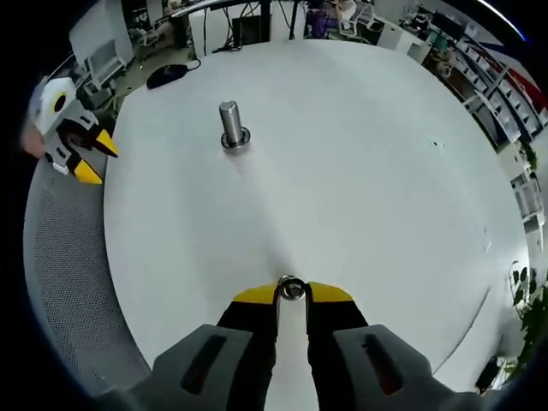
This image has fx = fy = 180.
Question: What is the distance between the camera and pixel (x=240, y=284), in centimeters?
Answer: The depth is 16.2 centimeters.

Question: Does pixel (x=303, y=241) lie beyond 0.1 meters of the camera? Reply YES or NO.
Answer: YES

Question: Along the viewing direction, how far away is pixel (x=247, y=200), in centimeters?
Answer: About 19.3 centimeters.

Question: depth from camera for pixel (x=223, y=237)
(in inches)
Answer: It's roughly 7.0 inches from the lens.

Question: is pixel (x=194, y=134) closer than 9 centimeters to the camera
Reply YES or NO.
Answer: NO

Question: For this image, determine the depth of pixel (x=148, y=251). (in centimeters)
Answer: Around 16.4 centimeters.

